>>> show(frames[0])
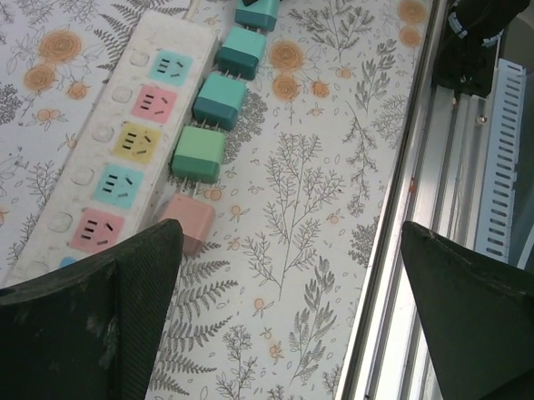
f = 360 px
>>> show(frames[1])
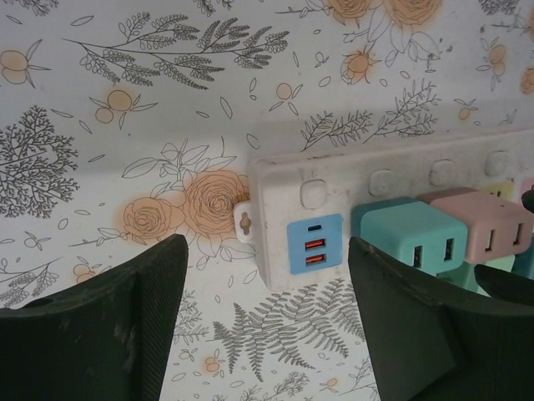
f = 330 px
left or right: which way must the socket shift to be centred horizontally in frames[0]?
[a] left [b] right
b
